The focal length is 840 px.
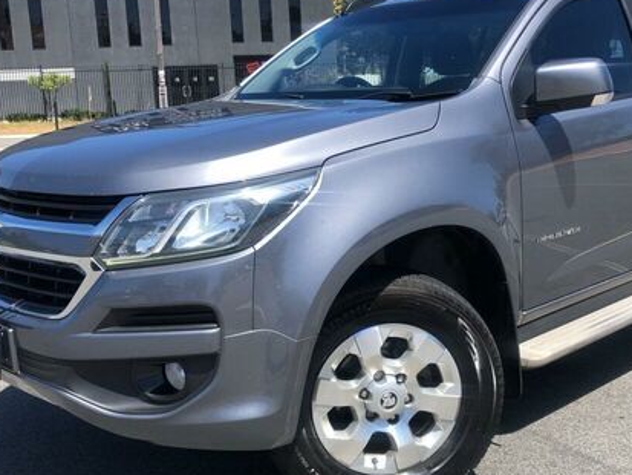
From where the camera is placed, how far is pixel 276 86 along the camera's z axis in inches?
167

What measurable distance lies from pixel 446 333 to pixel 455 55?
1.30m

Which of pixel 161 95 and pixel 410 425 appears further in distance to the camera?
pixel 161 95

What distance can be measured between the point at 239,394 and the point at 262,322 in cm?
23

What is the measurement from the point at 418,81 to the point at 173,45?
40.1 meters

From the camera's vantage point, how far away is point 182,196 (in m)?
2.59

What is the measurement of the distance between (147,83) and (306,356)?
41.4m

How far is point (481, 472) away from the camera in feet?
10.9

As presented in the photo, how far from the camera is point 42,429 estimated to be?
156 inches

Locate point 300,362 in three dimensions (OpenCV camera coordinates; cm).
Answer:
(-5, 39, 267)

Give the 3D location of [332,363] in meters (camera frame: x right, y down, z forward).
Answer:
(0.06, 0.42, 2.83)

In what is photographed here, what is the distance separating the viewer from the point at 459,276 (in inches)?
134

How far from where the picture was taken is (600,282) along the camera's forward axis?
3.75 meters

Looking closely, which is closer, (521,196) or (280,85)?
(521,196)

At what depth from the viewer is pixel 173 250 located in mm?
2573

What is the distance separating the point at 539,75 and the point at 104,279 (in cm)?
181

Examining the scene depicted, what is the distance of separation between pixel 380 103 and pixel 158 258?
1.14 m

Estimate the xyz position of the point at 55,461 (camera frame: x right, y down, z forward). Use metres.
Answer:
(-1.09, 0.94, 3.62)

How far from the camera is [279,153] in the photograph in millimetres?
2679

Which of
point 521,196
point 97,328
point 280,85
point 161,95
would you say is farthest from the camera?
point 161,95

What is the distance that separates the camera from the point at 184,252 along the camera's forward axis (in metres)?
2.57

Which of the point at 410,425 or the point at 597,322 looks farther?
the point at 597,322

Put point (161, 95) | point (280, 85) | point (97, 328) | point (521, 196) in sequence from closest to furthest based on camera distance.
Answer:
1. point (97, 328)
2. point (521, 196)
3. point (280, 85)
4. point (161, 95)
